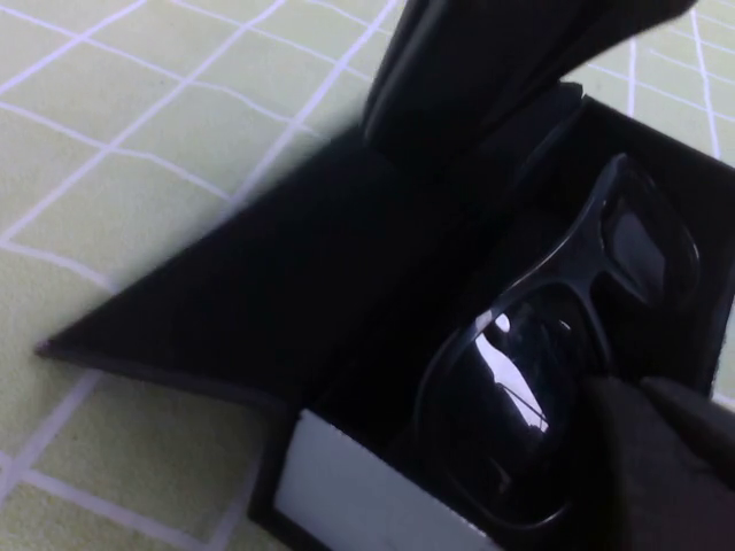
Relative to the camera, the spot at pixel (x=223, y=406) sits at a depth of 5.9 in.
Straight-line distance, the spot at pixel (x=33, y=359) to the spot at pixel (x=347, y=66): 6.6 in.
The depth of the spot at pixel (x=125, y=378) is 5.8 in.
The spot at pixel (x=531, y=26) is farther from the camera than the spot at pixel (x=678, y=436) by 2.1 in.
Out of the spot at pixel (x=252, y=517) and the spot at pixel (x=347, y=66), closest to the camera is the spot at pixel (x=252, y=517).
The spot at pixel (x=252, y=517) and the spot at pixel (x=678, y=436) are 3.1 in apart.
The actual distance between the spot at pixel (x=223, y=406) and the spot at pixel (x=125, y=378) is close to 0.8 in.
